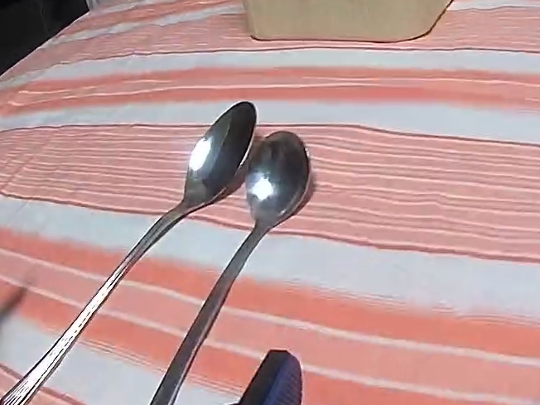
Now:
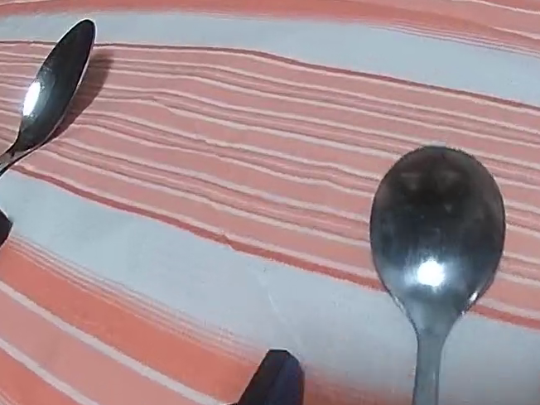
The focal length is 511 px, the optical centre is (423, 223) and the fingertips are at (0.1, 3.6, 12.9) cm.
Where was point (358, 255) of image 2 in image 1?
[463, 241]
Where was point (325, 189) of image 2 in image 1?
[431, 207]
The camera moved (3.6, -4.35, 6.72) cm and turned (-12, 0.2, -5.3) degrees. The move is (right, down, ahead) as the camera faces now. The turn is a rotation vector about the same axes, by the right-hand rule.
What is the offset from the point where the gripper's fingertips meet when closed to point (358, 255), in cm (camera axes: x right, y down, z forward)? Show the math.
Same point in image 1: (463, 241)
Lens distortion: small
Corrected for the turn = (463, 241) rotated by (12, -0.2, 5.3) degrees = (465, 137)
Disparity in y = 137 - 255 = -118 px
Pixels from centre = 137 - 223 = -86 px
Depth = (focal length * move down - pixels from centre * move ahead) / disparity = (511 * (-4.35) - (-86) * 6.72) / (-118) = (-2222.85 - (-577.92)) / (-118) = -1644.93 / (-118) = 13.9 cm
Right of the camera = (x - centre x) * depth / focal length = (358 - 423) * 13.9 / 511 = -1.8 cm
Down from the camera = (y - centre y) * depth / focal length = (255 - 223) * 13.9 / 511 = 0.9 cm
From the fingertips = (right, down, depth) - fingertips = (-1.8, 0.9, 13.9) - (0.1, 3.6, 12.9) = (-1.9, -2.7, 1.0) cm
If I closed now, would that point be between the fingertips? no
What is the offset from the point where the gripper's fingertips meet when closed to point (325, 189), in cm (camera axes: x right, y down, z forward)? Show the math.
Same point in image 1: (431, 207)
Lens distortion: small
Corrected for the turn = (431, 207) rotated by (12, -0.2, 5.3) degrees = (436, 98)
Disparity in x = 436 - 325 = 111 px
Pixels from centre = 436 - 423 = 13 px
Depth = (focal length * move right - pixels from centre * move ahead) / disparity = (511 * 3.6 - 13 * 6.72) / 111 = (1839.6 - 87.36) / 111 = 1752.24 / 111 = 15.8 cm
Right of the camera = (x - centre x) * depth / focal length = (325 - 423) * 15.8 / 511 = -3.0 cm
Down from the camera = (y - centre y) * depth / focal length = (189 - 223) * 15.8 / 511 = -1.1 cm
From the fingertips = (right, down, depth) - fingertips = (-3.0, -1.1, 15.8) - (0.1, 3.6, 12.9) = (-3.1, -4.7, 2.9) cm
If I closed now, would that point be between the fingertips? no
